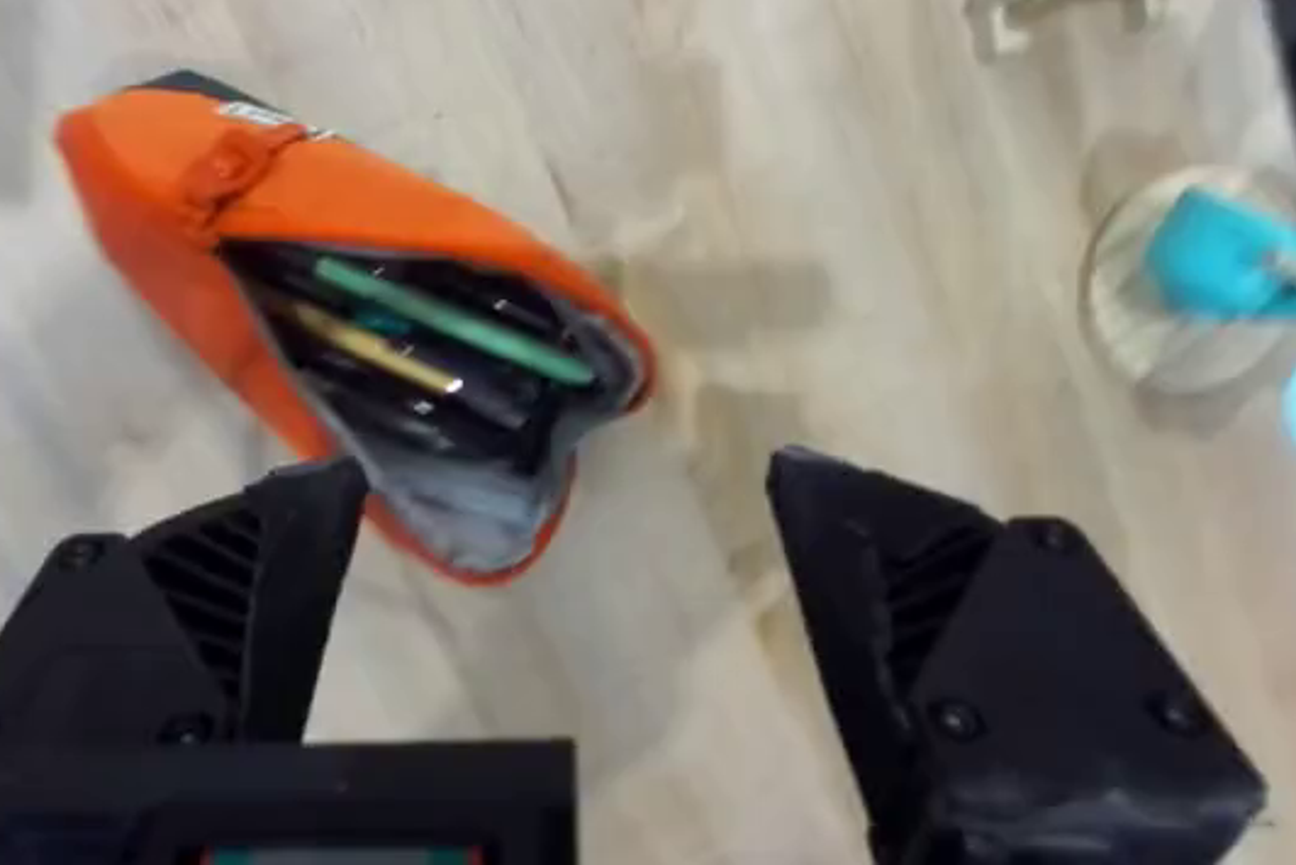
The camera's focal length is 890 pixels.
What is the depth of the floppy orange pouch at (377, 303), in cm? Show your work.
True size ≈ 21.7 cm
Endpoints: (139, 86), (571, 480)
Apparent size = √((571 - 139)² + (480 - 86)²) = 585 px
Distance = focal length · true size / apparent size = 890 · 21.7 / 585 = 33.0 cm
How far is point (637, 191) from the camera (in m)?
0.378
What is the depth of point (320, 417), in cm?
30.1
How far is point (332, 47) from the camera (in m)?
0.357
